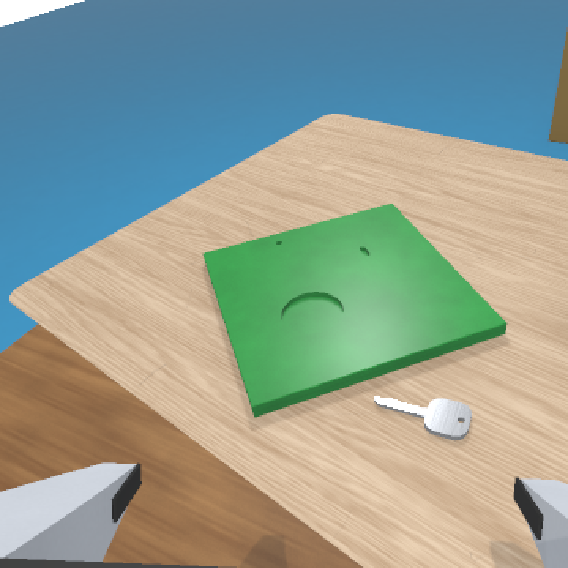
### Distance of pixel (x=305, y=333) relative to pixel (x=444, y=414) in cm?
9.7 centimeters

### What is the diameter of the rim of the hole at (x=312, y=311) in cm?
4.0 centimeters

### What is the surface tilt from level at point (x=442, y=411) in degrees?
0 degrees

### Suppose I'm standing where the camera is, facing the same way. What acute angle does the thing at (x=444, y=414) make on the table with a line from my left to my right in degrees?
26 degrees

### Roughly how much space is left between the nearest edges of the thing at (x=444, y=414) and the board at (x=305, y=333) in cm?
1.5 centimeters

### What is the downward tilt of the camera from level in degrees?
37 degrees

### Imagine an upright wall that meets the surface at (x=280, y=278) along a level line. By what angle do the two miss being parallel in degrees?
90 degrees

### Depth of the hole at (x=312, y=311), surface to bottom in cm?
0.4 centimeters

